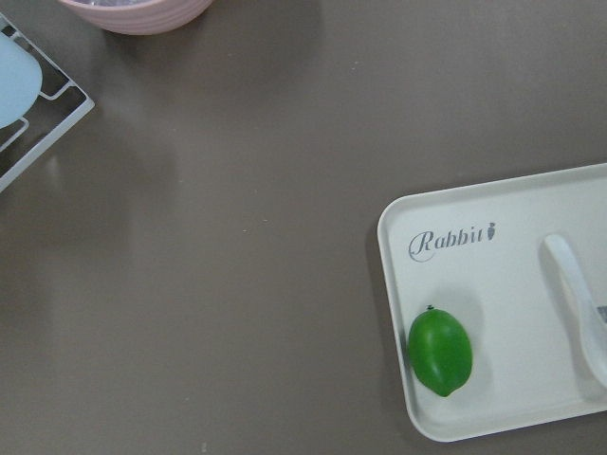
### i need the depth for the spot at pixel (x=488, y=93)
0.447 metres

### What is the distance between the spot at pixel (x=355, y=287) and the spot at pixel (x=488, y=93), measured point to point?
0.241 metres

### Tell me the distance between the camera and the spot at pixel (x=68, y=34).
0.442 metres

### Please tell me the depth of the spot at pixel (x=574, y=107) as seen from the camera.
0.448 metres

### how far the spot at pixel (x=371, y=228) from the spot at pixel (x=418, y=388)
0.151 metres

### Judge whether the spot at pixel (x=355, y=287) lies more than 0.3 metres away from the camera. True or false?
True

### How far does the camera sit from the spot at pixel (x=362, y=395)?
0.399 metres

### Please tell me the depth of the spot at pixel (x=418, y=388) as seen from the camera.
0.399 metres

